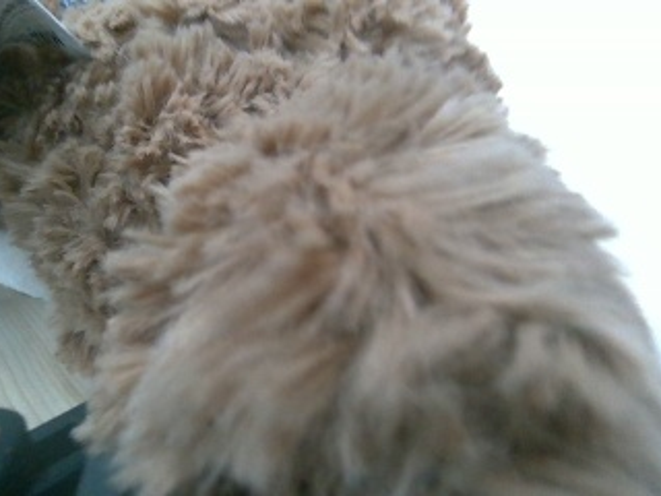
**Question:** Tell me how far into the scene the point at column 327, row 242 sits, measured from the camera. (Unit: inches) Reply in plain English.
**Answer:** The point at column 327, row 242 sits 2.7 in from the camera.

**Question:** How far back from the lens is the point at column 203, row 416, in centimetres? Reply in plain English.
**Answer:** In camera coordinates, the point at column 203, row 416 has a depth of 5.8 cm.

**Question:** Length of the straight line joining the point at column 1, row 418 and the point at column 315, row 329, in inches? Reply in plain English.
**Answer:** Going straight from the point at column 1, row 418 to the point at column 315, row 329 covers 2.2 in.

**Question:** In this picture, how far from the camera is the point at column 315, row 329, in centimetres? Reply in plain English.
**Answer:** Looking through the camera, the point at column 315, row 329 is about 6.1 cm away.

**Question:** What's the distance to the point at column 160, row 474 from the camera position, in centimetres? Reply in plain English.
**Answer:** The distance between the lens and the point at column 160, row 474 is 5.8 cm.

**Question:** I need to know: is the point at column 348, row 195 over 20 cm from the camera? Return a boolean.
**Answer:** false

